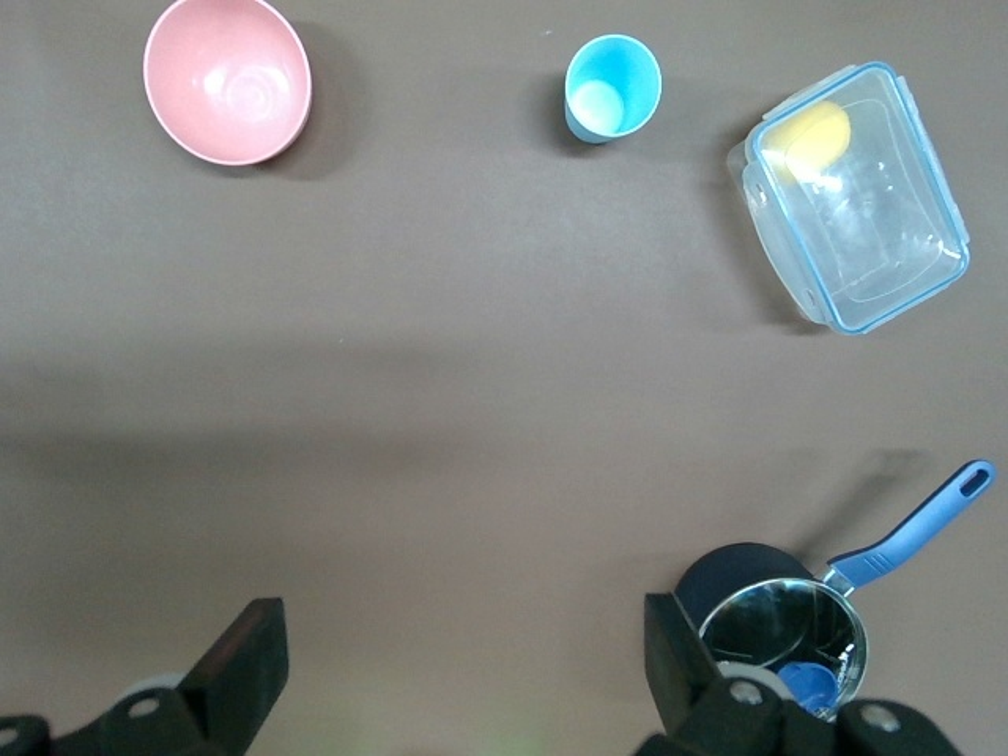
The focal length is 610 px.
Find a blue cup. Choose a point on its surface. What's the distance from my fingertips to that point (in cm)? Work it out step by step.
Where the fingertips would meet: pixel (467, 602), depth: about 16.4 cm
Blue cup: pixel (615, 74), depth: about 52.9 cm
Forward = object depth - fingertip depth = 52.9 - 16.4 = 36.5 cm
Right of the fingertips: about 10.4 cm
Down from the fingertips: about -32.7 cm
Distance = sqrt(forward^2 + right^2 + down^2) = sqrt(36.5^2 + 10.4^2 + (-32.7)^2) = 50.1 cm
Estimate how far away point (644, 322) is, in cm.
59.3
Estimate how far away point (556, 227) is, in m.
0.575
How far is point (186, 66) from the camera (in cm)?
51.1
